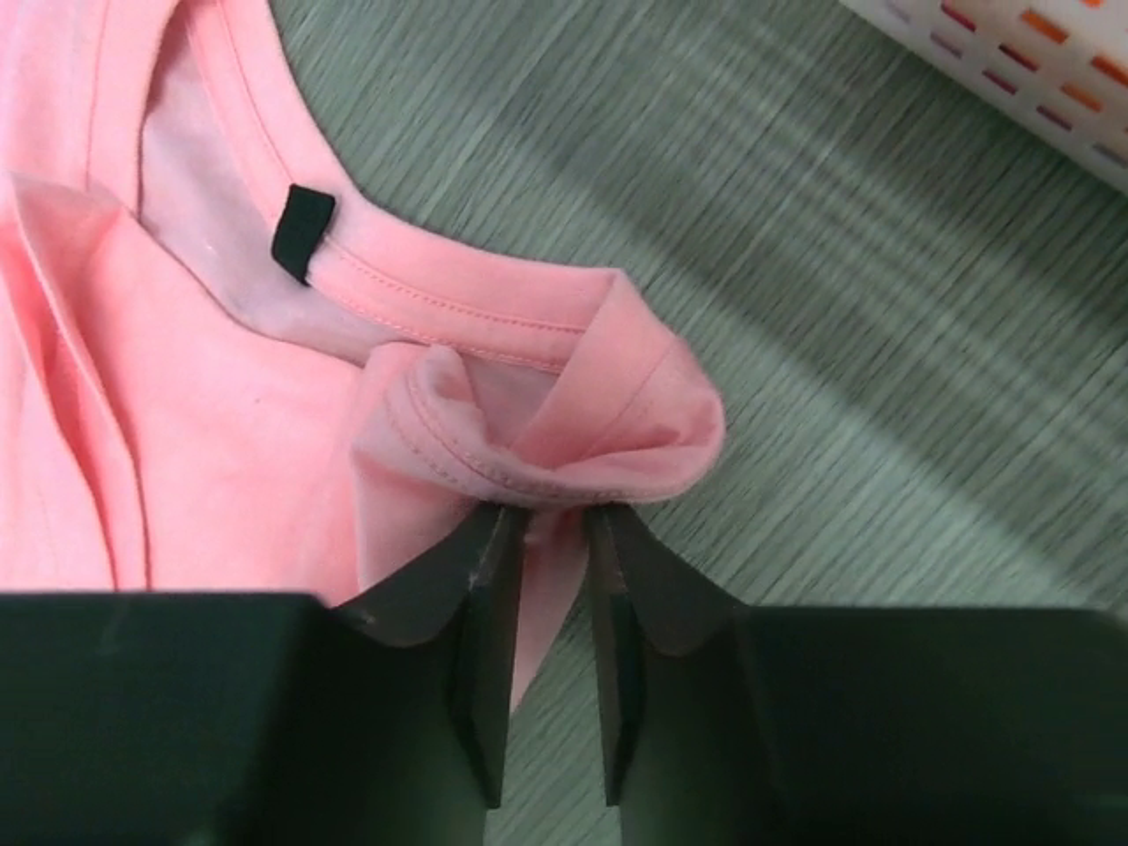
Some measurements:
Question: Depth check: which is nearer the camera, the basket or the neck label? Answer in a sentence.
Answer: The basket is in front.

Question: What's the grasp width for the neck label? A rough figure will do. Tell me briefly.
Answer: Around 11 mm across.

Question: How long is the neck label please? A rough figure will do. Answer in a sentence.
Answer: It's about 20 mm long.

